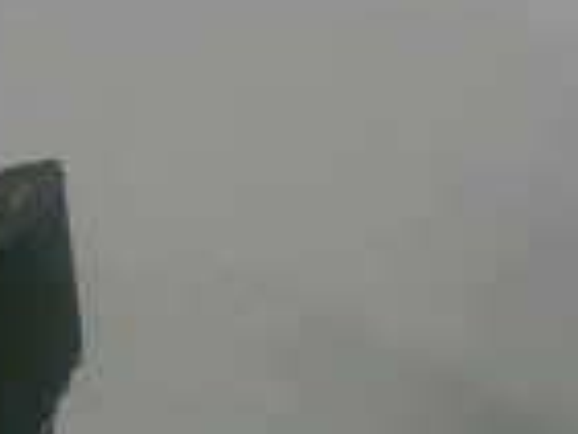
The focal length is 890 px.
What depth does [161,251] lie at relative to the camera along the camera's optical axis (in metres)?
0.159

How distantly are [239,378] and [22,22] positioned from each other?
9.7 cm

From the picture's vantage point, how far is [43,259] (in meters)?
0.092

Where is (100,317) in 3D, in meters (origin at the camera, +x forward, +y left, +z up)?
(0.154, 0.032, -0.017)

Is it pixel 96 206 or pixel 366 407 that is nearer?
pixel 366 407

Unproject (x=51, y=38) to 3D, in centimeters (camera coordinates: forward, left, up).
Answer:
(19.0, 4.9, 3.7)

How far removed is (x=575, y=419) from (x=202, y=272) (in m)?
0.066

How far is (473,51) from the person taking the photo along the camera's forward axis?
17.6cm

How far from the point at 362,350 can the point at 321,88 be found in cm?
5.6

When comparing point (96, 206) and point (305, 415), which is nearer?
point (305, 415)

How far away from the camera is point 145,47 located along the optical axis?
18.6cm

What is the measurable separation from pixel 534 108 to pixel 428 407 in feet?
0.206

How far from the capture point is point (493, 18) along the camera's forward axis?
0.590 ft

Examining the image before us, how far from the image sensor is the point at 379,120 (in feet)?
0.555

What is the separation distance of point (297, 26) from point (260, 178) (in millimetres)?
38

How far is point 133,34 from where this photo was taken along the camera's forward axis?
0.619 ft

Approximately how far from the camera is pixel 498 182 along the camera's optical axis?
0.521 feet

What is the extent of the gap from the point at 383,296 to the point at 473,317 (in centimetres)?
1.5

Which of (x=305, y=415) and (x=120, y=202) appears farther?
(x=120, y=202)

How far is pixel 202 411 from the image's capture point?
0.143m

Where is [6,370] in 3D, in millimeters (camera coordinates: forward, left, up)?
(84, 26, -14)
